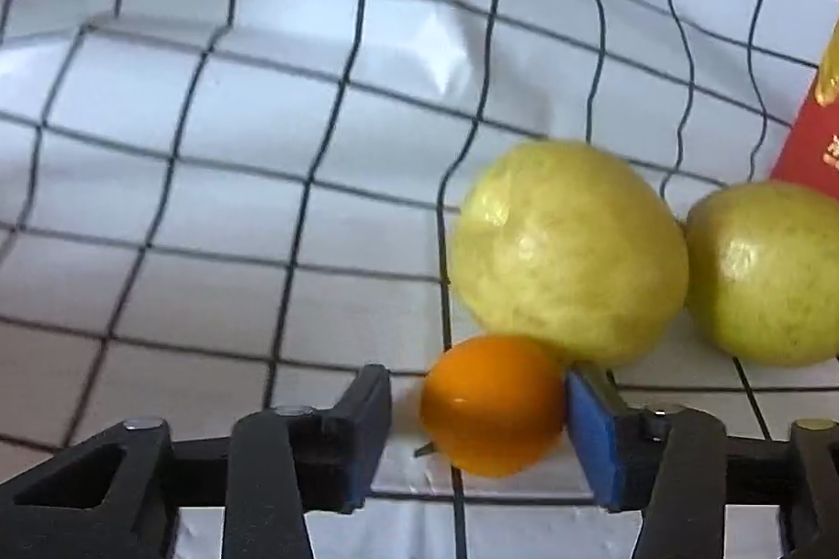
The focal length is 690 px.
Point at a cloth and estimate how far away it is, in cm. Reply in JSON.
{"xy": [194, 23], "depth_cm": 22.1}
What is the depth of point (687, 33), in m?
0.288
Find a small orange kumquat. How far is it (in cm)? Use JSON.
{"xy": [492, 404], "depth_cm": 14.5}
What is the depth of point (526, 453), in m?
0.147
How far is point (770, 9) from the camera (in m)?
0.300
